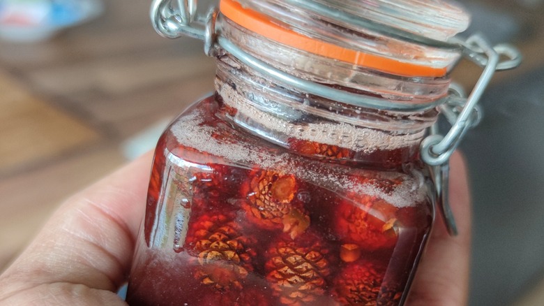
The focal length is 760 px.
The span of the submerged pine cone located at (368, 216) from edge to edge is 1.1 centimeters.
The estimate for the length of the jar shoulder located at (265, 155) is 5.2 centimeters.
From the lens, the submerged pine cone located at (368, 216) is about 14.2 centimeters away.
